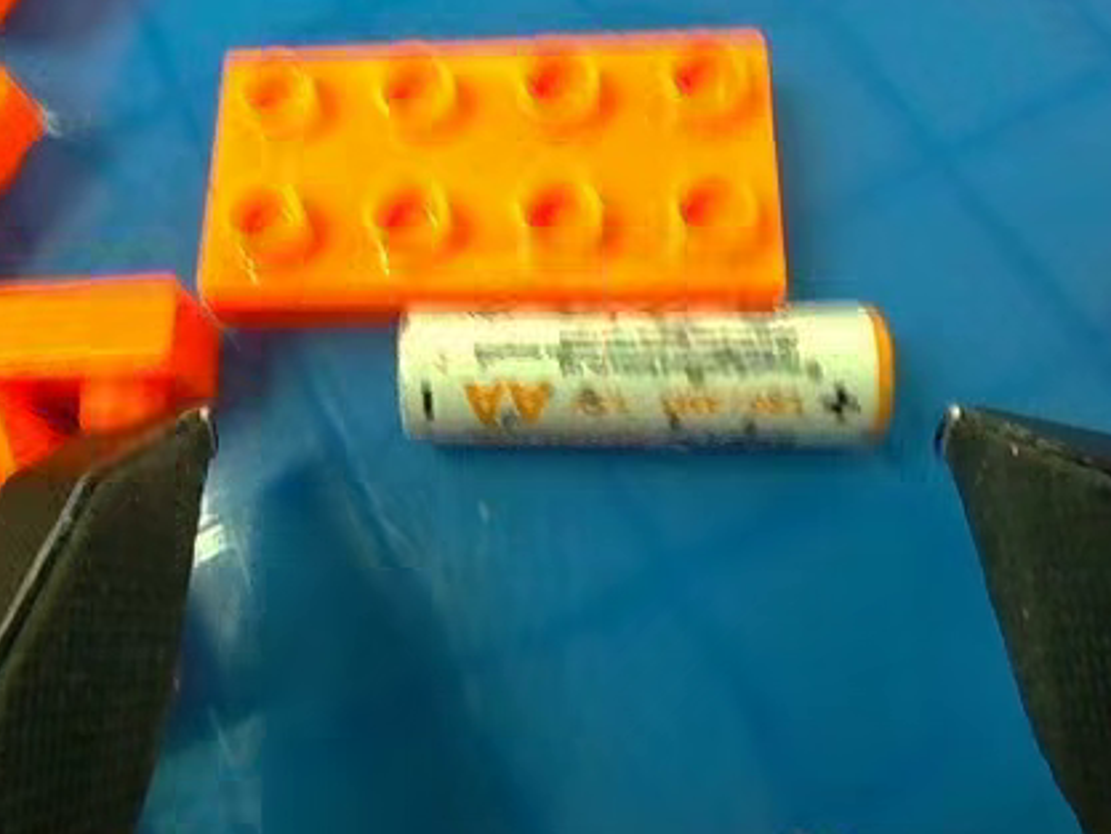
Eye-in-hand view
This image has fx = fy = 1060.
x, y, z in centimeters of the battery relative to the camera (x right, y down, z forward)?

(2.3, 0.2, 10.6)

